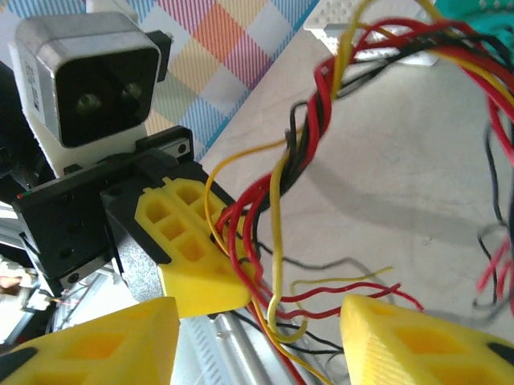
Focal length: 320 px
**sideways + vertical offset from gripper axis to the teal basket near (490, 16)**
Right: 18 cm / up: 9 cm.

